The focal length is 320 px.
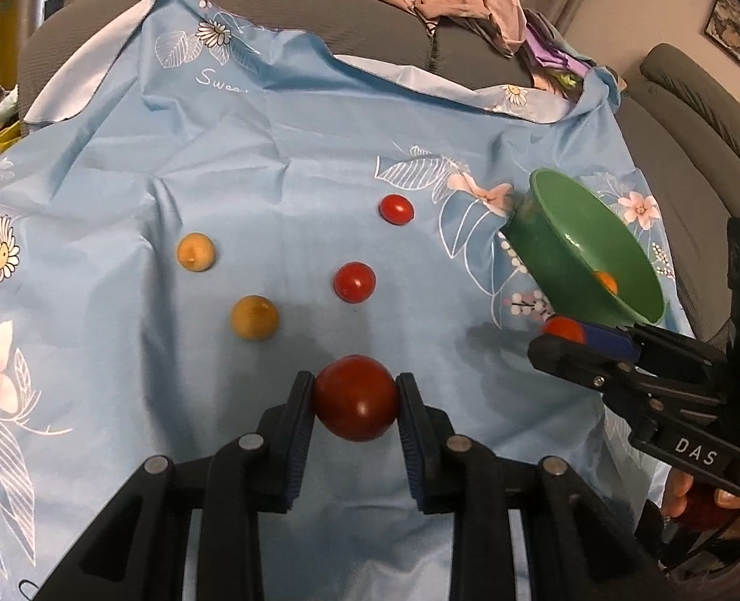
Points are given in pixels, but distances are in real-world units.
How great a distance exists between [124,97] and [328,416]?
465mm

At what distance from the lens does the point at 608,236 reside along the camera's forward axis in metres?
0.32

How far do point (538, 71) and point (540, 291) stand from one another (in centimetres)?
67.0

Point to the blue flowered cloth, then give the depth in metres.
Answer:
[264, 132], 0.279 metres

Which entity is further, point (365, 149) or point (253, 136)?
point (365, 149)

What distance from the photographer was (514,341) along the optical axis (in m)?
0.23

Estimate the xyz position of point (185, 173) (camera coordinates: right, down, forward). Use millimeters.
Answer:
(-142, -99, 205)

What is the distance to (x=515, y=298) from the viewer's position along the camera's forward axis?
23.8 centimetres

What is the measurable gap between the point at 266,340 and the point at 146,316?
2.89 inches

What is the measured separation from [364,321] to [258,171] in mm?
145

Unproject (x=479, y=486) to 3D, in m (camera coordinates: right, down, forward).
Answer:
(0.025, 0.042, 0.061)

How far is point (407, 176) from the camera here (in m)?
0.29

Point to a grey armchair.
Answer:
[698,111]

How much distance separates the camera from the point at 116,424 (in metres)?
0.12

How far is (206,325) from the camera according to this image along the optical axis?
17.6cm

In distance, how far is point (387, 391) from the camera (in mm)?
107

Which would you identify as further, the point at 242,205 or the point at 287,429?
the point at 242,205

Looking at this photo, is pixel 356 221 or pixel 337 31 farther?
pixel 337 31

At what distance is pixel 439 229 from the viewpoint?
0.29 metres

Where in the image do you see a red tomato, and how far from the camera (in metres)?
(355, 398), 0.101 metres

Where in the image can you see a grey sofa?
(280, 6)
